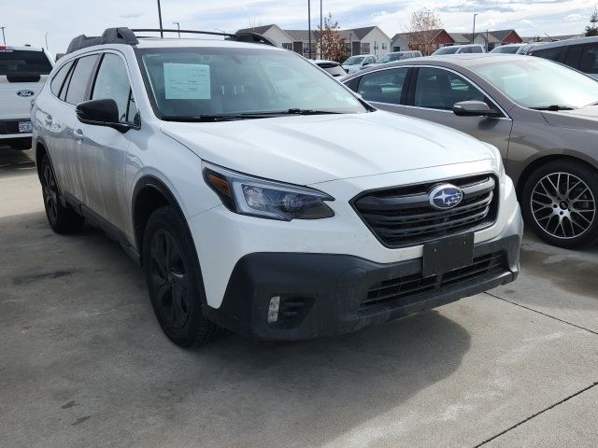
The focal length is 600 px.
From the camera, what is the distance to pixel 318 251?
103 inches

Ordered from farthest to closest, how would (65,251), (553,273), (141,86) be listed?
(65,251) > (553,273) > (141,86)

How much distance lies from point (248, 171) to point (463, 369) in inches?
59.2

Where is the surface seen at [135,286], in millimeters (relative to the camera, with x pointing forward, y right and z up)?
(4363, -1186, -452)

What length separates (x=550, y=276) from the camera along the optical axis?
14.3 feet

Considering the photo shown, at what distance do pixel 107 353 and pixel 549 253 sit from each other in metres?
3.48

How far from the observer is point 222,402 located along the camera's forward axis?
2836 mm

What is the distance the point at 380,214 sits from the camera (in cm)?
273

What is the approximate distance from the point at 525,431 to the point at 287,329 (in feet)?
3.62

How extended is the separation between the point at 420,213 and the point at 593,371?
4.03 feet

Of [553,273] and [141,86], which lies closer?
[141,86]

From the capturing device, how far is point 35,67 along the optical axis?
415 inches

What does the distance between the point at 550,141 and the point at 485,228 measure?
226 centimetres

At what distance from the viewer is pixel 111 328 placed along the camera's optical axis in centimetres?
366

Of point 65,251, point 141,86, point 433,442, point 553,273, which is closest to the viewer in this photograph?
point 433,442

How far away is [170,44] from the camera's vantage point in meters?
4.09

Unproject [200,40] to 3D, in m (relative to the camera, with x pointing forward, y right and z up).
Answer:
(4.30, -0.71, 1.32)

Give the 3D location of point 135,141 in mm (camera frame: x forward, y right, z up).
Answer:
(3516, -961, 484)

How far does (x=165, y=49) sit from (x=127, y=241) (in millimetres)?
1290

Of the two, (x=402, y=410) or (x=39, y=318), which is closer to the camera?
(x=402, y=410)

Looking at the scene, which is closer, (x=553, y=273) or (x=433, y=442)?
(x=433, y=442)

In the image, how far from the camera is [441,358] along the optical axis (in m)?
3.18

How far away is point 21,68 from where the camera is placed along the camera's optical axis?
34.1ft
